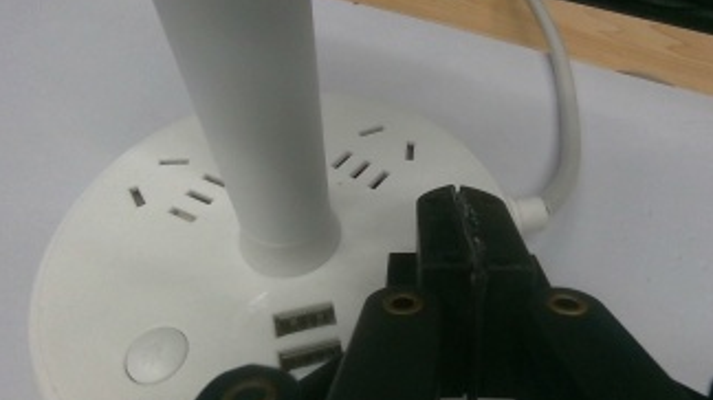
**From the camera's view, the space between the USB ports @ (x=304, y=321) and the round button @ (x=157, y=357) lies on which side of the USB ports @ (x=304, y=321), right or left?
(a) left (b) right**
(a) left

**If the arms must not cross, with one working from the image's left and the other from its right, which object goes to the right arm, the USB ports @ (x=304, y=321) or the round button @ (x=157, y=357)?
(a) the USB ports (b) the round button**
(a) the USB ports

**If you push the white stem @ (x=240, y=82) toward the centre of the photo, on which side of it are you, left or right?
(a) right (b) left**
(b) left

